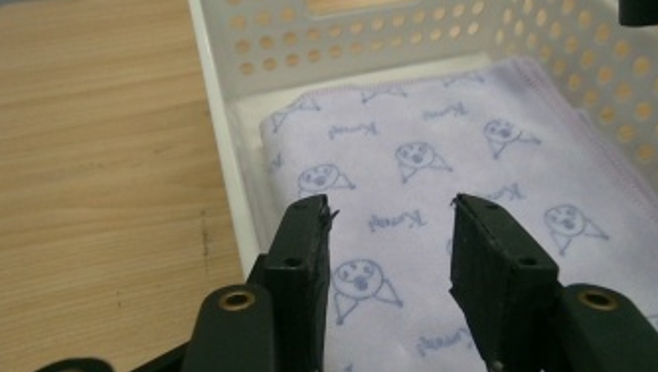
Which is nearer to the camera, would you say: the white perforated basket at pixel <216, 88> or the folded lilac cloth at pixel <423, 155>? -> white perforated basket
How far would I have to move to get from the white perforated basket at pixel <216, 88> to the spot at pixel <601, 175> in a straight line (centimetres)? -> 19.3
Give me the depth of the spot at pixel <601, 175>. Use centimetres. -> 21.5
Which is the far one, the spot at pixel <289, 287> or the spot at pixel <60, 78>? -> spot at pixel <60, 78>
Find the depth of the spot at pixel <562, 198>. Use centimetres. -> 20.5
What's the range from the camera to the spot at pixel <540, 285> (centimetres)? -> 7.2
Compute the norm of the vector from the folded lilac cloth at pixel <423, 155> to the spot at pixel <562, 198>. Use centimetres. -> 7.1
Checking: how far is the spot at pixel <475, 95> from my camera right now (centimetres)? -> 25.1
